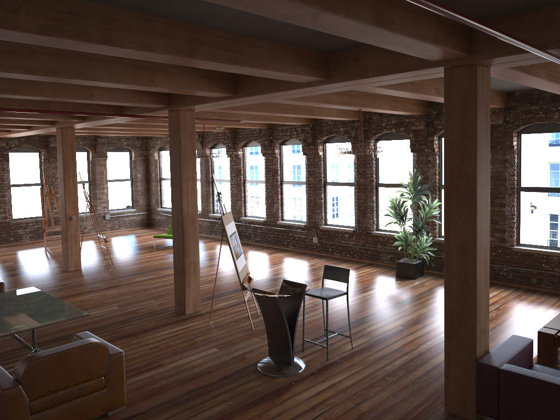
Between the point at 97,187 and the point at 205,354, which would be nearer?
the point at 205,354

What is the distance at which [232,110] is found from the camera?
787cm

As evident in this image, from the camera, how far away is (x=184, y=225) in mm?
7243

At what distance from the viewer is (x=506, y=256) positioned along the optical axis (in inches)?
339

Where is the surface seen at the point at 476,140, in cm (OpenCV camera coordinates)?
(165, -40, 407)

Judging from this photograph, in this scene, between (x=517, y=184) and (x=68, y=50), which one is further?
(x=517, y=184)

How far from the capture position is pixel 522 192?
8509mm

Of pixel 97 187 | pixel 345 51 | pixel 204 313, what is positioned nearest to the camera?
pixel 345 51

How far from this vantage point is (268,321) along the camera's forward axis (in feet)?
17.8

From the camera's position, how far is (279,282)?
5.54 metres

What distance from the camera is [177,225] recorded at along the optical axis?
7.32 metres

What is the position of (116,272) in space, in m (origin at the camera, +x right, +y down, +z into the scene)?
(-3.47, 1.79, 10.28)

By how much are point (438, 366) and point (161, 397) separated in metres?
2.98

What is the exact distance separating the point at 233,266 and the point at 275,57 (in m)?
6.93

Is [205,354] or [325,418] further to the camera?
[205,354]

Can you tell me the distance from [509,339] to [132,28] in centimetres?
422

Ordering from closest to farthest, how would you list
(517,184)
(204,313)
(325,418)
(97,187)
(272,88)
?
(325,418)
(272,88)
(204,313)
(517,184)
(97,187)

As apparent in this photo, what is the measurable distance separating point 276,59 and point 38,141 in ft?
40.4

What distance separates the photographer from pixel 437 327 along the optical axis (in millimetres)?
6573

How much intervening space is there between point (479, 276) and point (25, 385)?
389 centimetres

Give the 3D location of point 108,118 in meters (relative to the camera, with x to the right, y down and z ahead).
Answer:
(-3.00, -1.20, 8.44)

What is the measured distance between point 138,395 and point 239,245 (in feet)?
8.91

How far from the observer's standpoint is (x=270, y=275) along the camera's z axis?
9.70m
